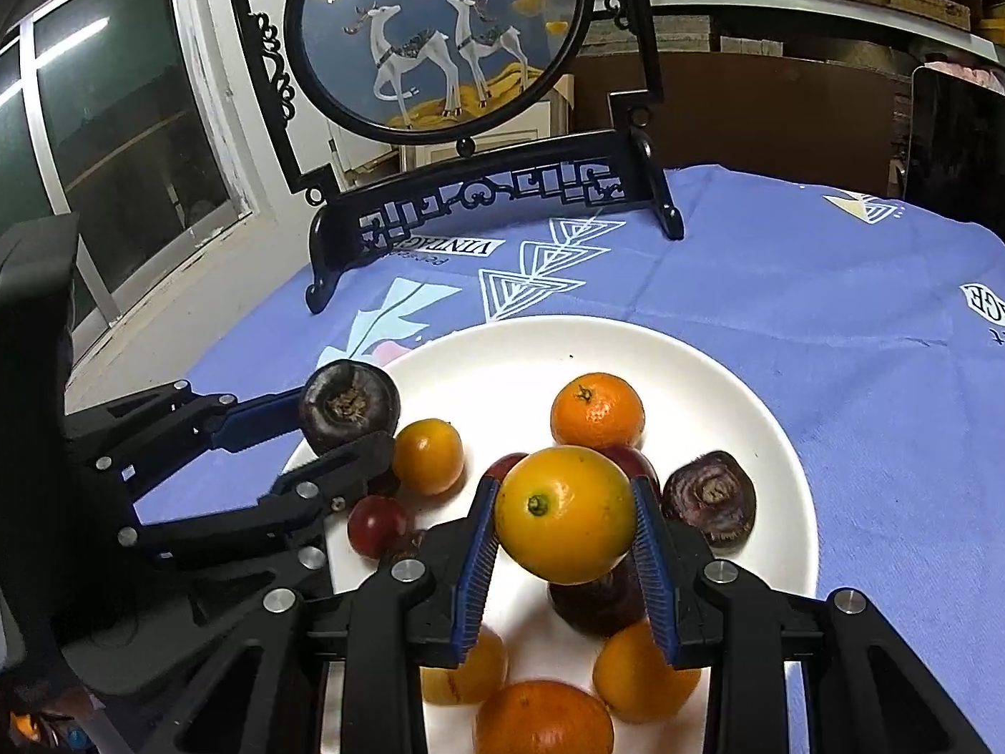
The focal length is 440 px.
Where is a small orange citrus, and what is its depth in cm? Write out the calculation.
Position in the image: (597, 410)
Endpoints: (551, 410), (644, 410)
Apparent size = 644 − 551 = 93 px
Real size ≈ 4.2 cm
Distance = focal length × real size ÷ apparent size = 440 × 4.2 ÷ 93 = 19.9 cm
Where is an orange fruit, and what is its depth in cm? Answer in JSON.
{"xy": [541, 737], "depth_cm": 9.5}
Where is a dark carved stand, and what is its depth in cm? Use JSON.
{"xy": [609, 169], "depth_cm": 41.9}
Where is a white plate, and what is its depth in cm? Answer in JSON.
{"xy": [493, 378], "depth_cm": 25.9}
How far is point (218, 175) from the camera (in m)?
0.910
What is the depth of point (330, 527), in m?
0.201
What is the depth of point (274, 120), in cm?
32.8
